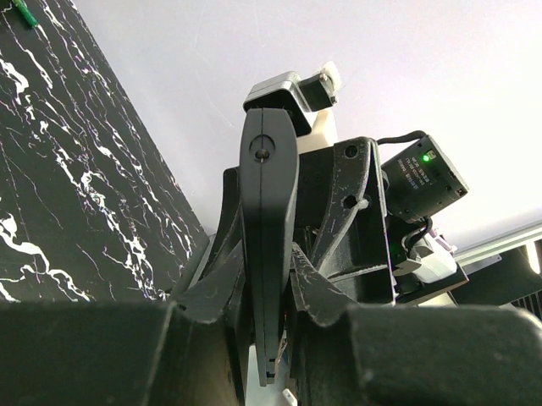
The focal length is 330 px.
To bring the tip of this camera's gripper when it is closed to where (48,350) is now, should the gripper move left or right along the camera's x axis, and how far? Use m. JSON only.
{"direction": "left", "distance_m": 0.020}

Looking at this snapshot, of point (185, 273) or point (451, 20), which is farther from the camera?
point (451, 20)

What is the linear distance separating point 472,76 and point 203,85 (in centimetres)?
56.0

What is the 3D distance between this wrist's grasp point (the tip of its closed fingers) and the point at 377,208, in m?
0.080

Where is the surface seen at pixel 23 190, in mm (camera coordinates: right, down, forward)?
(-255, -16, 334)

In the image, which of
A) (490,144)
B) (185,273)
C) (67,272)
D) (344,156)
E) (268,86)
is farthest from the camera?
(490,144)

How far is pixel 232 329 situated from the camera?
0.250ft

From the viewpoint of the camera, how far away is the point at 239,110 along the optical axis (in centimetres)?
71.7

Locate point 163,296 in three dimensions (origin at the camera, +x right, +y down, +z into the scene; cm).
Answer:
(-16.2, 13.4, 48.9)

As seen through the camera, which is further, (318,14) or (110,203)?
(318,14)

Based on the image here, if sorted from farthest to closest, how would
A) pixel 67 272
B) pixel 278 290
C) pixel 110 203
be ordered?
pixel 110 203, pixel 67 272, pixel 278 290

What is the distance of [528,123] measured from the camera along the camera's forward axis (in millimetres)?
708

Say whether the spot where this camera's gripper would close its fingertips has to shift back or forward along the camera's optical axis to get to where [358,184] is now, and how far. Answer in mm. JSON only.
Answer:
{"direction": "forward", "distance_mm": 35}

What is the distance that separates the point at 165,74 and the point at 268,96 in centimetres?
55.2

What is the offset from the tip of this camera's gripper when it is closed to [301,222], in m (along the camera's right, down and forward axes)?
(0.022, -0.008, 0.077)

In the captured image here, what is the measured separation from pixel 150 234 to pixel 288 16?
494 mm

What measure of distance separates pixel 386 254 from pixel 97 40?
687 mm

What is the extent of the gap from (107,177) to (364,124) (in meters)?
0.522

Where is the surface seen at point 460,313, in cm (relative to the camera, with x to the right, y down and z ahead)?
(2.0, 1.1, 3.4)

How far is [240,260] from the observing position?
116mm

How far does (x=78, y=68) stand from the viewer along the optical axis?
20.41 inches

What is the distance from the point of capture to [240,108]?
71.5 centimetres

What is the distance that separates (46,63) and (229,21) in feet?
1.145

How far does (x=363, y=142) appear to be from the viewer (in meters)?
0.190

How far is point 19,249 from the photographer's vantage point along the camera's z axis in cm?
30.6

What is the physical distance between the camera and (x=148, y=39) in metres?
0.666

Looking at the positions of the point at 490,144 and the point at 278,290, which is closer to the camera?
the point at 278,290
